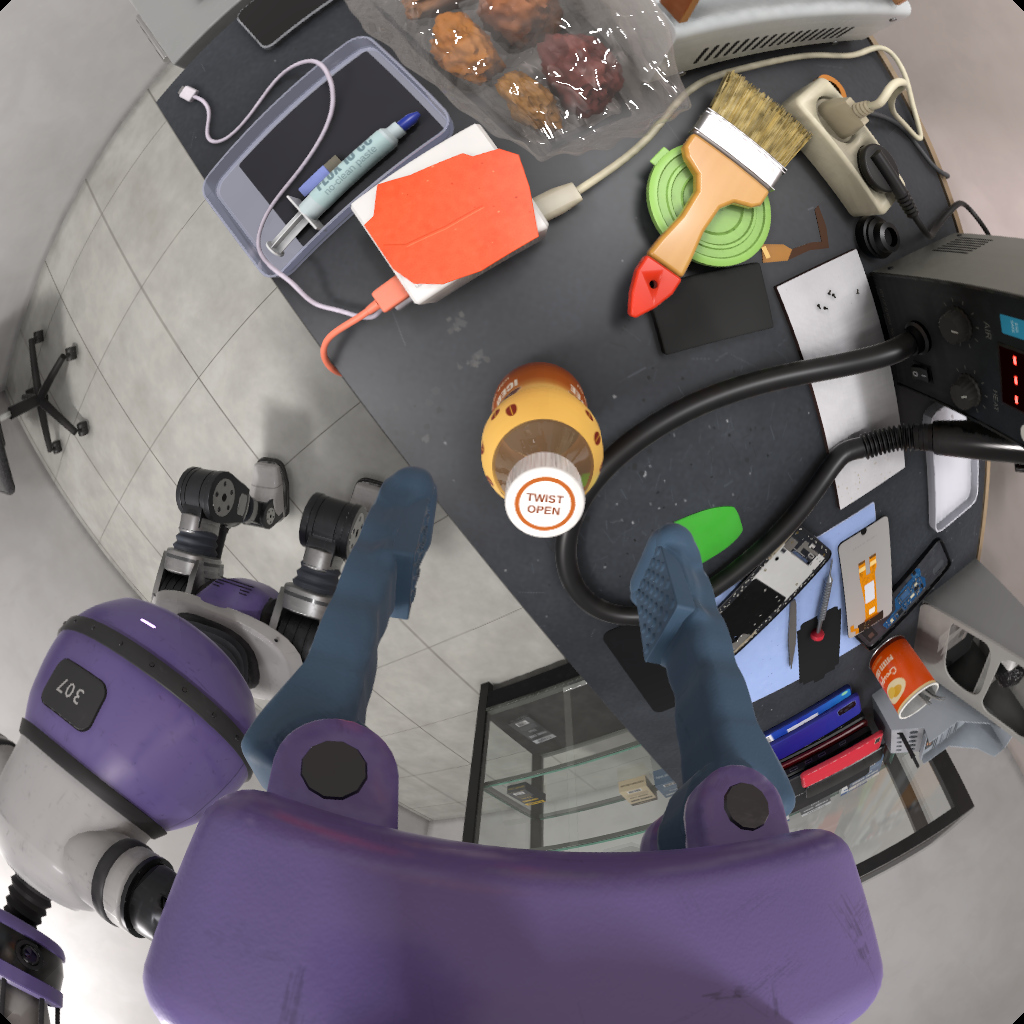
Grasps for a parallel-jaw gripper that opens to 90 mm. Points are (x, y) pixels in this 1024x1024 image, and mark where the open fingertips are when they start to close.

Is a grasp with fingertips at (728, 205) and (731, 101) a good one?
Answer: No

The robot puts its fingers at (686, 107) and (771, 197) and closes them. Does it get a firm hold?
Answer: Yes

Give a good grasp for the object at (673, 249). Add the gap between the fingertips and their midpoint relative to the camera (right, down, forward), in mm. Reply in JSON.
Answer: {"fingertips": [[672, 127], [748, 218]], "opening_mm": 81, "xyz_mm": [133, -226, 202]}

